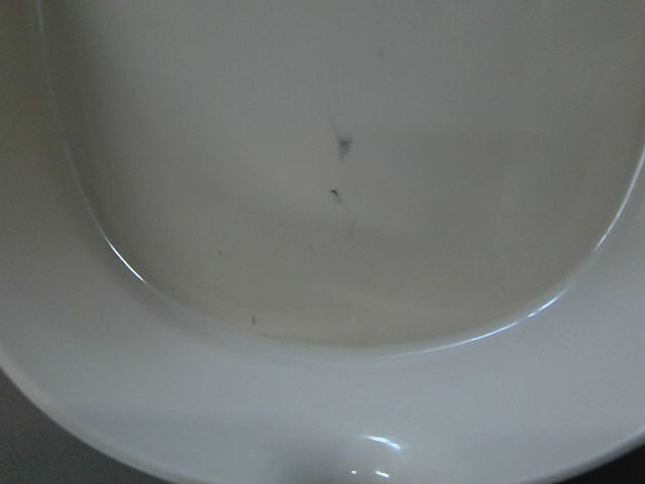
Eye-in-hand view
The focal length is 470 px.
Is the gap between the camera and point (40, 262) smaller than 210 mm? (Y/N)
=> Y
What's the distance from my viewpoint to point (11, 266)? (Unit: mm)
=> approximately 141 mm
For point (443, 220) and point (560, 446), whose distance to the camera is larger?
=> point (443, 220)
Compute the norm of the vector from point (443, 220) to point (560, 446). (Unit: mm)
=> approximately 71 mm
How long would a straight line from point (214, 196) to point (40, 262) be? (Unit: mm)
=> approximately 58 mm
